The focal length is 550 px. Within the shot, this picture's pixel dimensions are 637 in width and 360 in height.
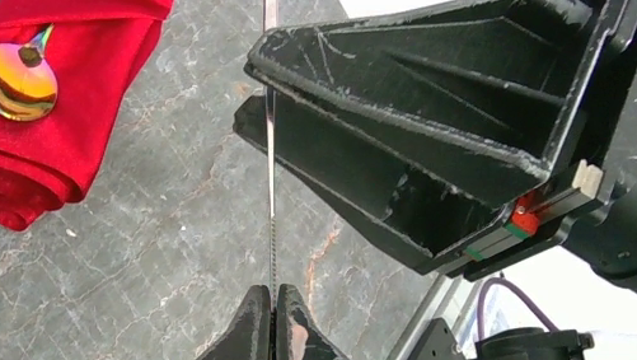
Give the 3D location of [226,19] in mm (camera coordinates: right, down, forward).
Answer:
(-81, -139, 489)

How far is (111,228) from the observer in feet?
1.05

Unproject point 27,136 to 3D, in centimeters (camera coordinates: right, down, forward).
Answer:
(-14.8, -2.2, 27.2)

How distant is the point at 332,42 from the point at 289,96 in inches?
0.73

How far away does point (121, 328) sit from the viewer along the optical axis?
30.0 centimetres

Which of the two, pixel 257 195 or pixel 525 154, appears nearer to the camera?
pixel 525 154

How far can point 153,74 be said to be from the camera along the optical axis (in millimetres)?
396

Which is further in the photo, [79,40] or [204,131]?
[204,131]

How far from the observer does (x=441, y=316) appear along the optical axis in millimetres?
580

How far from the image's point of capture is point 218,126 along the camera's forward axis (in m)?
0.43

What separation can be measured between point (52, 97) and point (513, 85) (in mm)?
254

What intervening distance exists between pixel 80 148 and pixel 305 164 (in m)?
0.17

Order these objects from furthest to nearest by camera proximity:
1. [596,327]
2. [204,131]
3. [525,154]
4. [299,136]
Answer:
[596,327] > [204,131] > [299,136] > [525,154]

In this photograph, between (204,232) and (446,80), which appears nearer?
(446,80)

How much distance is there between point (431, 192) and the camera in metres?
0.19

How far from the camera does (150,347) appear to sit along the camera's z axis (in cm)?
30.9

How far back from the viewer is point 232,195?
0.41 meters

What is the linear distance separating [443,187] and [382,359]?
0.32 metres

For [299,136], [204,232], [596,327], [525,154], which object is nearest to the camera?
[525,154]

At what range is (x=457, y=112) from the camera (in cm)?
15.3

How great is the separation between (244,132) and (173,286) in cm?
19.0

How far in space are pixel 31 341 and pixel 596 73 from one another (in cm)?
26.7

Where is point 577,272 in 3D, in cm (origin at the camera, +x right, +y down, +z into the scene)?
(32.4, 11.8, 70.3)
